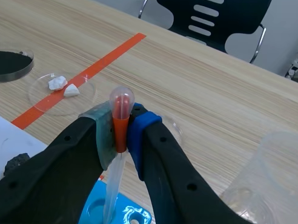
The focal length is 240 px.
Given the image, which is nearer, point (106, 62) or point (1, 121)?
point (1, 121)

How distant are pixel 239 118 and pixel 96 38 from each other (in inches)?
11.74

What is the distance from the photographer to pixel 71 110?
31.6cm

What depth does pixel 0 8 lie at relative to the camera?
1.535 feet

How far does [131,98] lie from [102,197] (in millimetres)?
94

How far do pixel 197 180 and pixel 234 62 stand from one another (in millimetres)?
462

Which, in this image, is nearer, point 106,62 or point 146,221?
point 146,221

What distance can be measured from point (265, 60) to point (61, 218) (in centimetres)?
188.0

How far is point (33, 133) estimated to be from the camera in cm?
28.1

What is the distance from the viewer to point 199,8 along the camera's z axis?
40.18 inches

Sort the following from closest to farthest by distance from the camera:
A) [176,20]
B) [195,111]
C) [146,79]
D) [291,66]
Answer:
[195,111]
[146,79]
[176,20]
[291,66]

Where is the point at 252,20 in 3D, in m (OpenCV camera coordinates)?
(0.418, -0.369, 0.945)

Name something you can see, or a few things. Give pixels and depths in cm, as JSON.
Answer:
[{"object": "dropper", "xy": [114, 171], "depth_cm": 13.6}, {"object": "blue rack", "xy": [132, 221], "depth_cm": 16.3}]

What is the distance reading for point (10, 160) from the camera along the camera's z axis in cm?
23.3

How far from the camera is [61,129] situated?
29.2cm

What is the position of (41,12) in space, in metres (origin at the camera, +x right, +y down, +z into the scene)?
(-0.228, -0.211, 0.489)

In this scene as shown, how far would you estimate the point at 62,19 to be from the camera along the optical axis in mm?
483

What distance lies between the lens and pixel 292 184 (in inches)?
8.94
